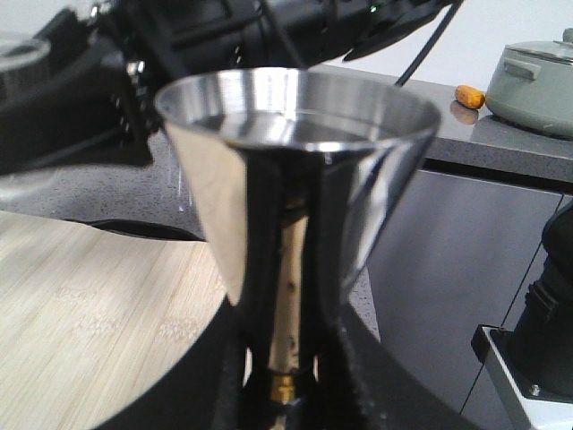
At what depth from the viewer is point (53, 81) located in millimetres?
177

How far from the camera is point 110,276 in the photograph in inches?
10.05

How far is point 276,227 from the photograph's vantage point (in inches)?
2.60

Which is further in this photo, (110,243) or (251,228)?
(110,243)

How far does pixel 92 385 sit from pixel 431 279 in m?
0.735

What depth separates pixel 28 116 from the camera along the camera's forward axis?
0.180 m

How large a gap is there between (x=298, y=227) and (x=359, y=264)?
0.018 m

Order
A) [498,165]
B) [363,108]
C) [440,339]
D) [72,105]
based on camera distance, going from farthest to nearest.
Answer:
[440,339], [498,165], [72,105], [363,108]

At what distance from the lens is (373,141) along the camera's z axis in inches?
4.06

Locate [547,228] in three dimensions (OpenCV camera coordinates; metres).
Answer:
(0.229, 0.028, 0.392)

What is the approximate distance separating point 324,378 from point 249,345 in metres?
0.019

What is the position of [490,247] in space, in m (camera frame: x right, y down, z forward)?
(0.359, 0.090, 0.786)

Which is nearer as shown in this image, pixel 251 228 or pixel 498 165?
pixel 251 228

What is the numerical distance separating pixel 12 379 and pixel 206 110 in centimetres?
16.3

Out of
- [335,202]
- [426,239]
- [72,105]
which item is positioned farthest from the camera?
[426,239]

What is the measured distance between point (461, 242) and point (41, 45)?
73.7 centimetres

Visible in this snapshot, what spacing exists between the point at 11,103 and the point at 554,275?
15.52 inches

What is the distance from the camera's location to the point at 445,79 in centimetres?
118.2

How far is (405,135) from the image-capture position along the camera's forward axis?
0.319 feet

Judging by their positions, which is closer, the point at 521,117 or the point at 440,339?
the point at 521,117

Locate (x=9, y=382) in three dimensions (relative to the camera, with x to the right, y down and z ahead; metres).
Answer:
(-0.116, 0.077, 0.185)

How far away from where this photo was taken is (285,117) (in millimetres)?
109

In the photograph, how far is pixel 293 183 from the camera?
60mm
